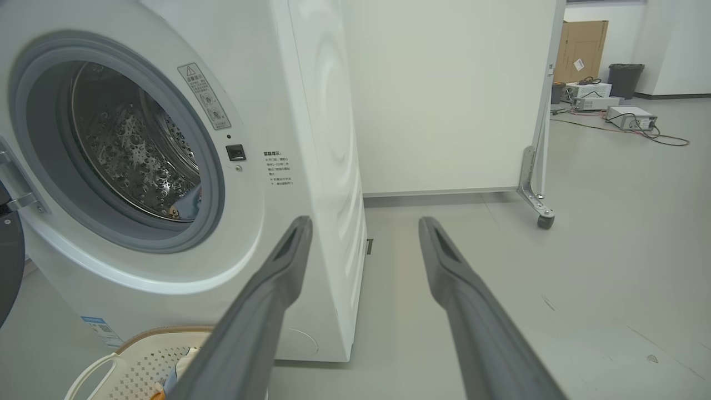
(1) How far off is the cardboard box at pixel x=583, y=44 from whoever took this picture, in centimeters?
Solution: 222.9 cm
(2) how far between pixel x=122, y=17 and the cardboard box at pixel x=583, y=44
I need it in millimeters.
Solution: 3147 mm
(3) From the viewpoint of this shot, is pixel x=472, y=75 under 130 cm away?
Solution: Yes
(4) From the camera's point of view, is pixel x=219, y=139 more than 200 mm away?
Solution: Yes
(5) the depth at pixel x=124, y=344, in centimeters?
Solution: 47.7 cm
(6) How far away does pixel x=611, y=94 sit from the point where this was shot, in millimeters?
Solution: 2332 mm
